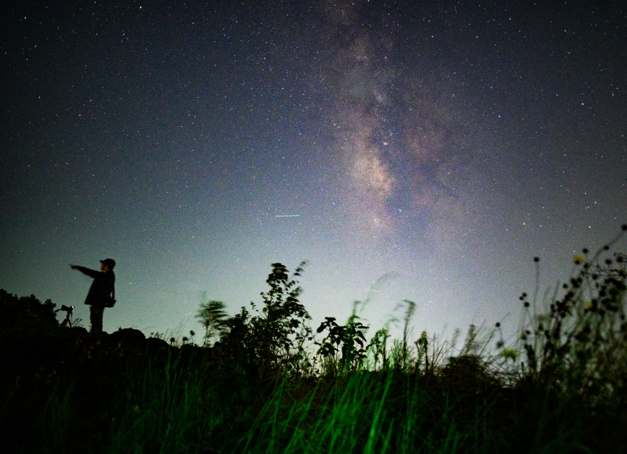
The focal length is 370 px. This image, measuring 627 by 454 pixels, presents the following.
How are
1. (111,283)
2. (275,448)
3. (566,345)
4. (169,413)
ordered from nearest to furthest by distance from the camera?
(566,345) < (275,448) < (169,413) < (111,283)

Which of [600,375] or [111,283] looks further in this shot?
[111,283]

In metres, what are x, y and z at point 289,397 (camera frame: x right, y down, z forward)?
(-0.26, 1.87, 4.05)

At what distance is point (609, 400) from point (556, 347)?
1.44 ft

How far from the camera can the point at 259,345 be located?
656cm

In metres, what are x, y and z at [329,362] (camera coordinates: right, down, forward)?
(0.20, 1.72, 4.70)

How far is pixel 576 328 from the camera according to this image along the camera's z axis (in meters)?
2.47

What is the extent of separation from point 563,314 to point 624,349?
618 millimetres

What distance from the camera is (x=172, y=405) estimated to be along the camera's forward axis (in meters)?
3.53

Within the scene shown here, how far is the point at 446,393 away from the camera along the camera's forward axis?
11.4ft

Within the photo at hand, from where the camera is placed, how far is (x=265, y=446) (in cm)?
317

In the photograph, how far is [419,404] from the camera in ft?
10.6

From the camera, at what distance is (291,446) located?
295cm

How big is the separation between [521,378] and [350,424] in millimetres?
1526

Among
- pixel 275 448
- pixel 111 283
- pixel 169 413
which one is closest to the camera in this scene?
pixel 275 448

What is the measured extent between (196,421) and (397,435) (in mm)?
1781

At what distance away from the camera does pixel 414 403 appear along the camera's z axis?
118 inches

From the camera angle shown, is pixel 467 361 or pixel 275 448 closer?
pixel 275 448

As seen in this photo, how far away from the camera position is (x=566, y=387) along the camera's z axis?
249 centimetres

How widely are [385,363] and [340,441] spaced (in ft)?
3.08

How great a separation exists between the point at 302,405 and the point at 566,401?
2025 millimetres

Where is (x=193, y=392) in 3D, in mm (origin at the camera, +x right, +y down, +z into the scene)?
(-1278, 1766, 3951)

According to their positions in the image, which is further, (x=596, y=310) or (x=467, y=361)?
(x=467, y=361)
